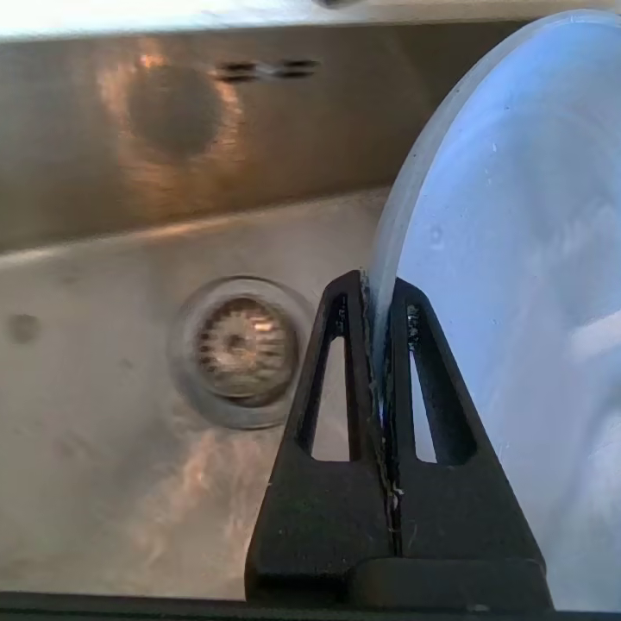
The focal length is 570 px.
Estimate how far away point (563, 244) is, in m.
0.192
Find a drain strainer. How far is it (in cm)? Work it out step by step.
Pixel: (244, 322)
Endpoints: (216, 422), (254, 277)
Apparent size = √((254 - 216)² + (422 - 277)²) = 150 px
Physical size ≈ 11.2 cm
Depth = focal length × physical size / apparent size = 570 × 11.2 / 150 = 42.6 cm
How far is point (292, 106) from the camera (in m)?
0.309
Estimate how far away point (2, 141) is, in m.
0.260
